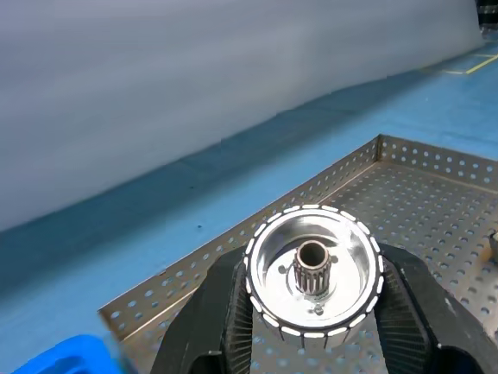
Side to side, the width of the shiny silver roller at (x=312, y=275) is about 3.3 cm.
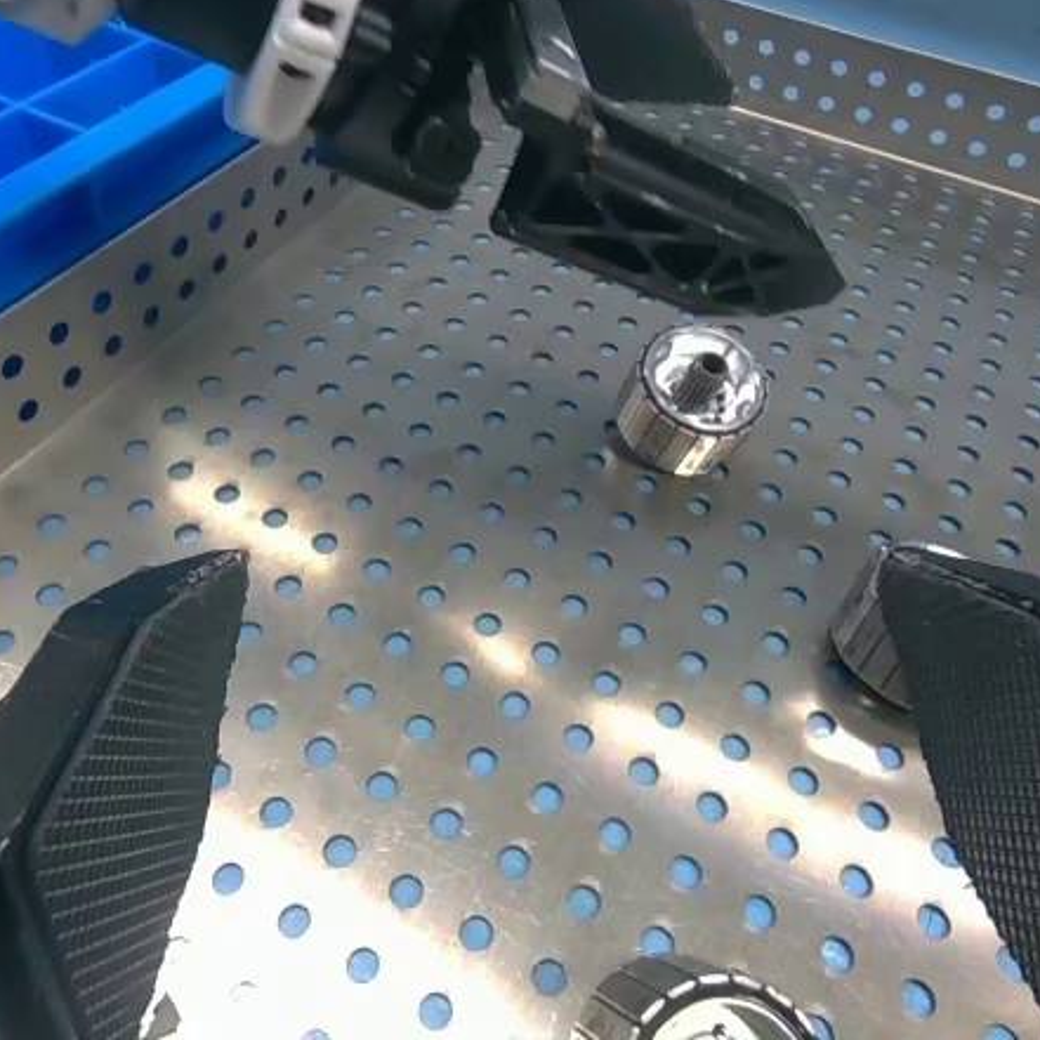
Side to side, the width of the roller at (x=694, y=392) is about 3.5 cm.
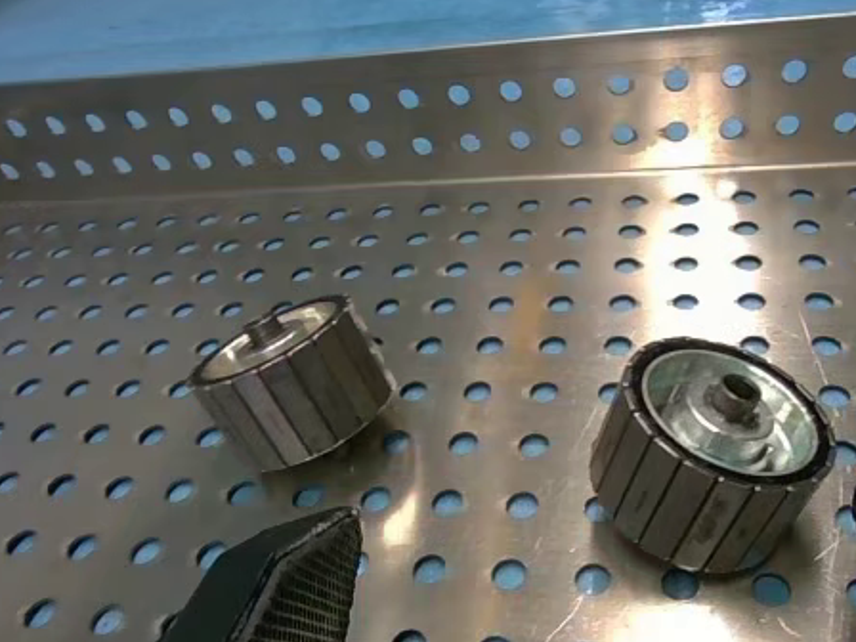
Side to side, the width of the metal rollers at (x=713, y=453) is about 3.5 cm.
